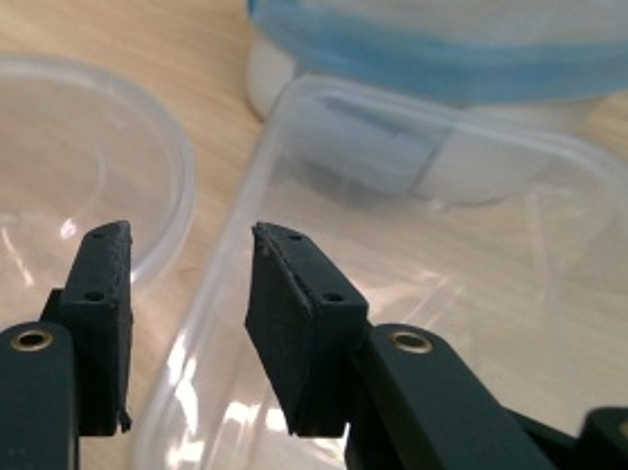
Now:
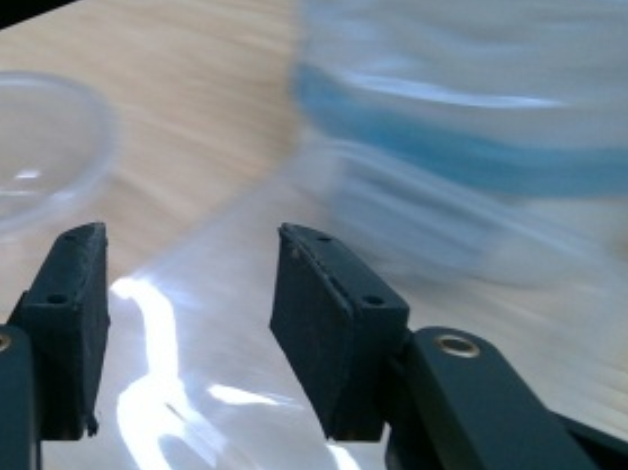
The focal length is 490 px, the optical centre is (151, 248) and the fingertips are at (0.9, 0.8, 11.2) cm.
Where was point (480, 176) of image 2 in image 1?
[429, 83]
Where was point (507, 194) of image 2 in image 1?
[454, 102]
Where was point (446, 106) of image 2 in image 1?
[396, 2]
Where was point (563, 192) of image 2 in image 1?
[508, 97]
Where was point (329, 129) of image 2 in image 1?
[282, 42]
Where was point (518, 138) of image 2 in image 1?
[468, 35]
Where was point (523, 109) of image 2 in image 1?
out of view
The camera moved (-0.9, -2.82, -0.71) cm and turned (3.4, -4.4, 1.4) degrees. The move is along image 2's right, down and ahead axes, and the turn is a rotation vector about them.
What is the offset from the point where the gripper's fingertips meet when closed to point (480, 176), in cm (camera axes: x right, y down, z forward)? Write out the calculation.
In image 1: (429, 83)
Lens distortion: small
Without the rotation = (429, 83) rotated by (-3.4, 4.4, -1.4) degrees = (471, 100)
Parallax in y = 100 - 176 = -76 px
Pixels from centre = 100 - 248 = -148 px
Depth = (focal length · move down - pixels from centre · move ahead) / parallax = (490 · (-2.82) - (-148) · (-0.71)) / (-76) = (-1381.8 - 105.08) / (-76) = -1486.88 / (-76) = 19.6 cm
Right of the camera = (x - centre x) · depth / focal length = (480 - 151) · 19.6 / 490 = 13.2 cm
Down from the camera = (y - centre y) · depth / focal length = (176 - 248) · 19.6 / 490 = -2.9 cm
Offset = (right, down, depth) - fingertips = (13.2, -2.9, 19.6) - (0.9, 0.8, 11.2) = (12.3, -3.7, 8.4) cm
Between the fingers? no
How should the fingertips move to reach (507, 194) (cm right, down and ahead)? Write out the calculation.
In image 1: (454, 102)
Lens distortion: small
Without the rotation = (454, 102) rotated by (-3.4, 4.4, -1.4) degrees = (499, 118)
Parallax in y = 118 - 194 = -76 px
Pixels from centre = 118 - 248 = -130 px
Depth = (focal length · move down - pixels from centre · move ahead) / parallax = (490 · (-2.82) - (-130) · (-0.71)) / (-76) = (-1381.8 - 92.3) / (-76) = -1474.1 / (-76) = 19.4 cm
Right of the camera ≈ 14.3 cm
Down from the camera ≈ -2.2 cm
Offset = (right, down, depth) - fingertips = (14.3, -2.2, 19.4) - (0.9, 0.8, 11.2) = (13.4, -3.0, 8.2) cm
Between the fingers? no
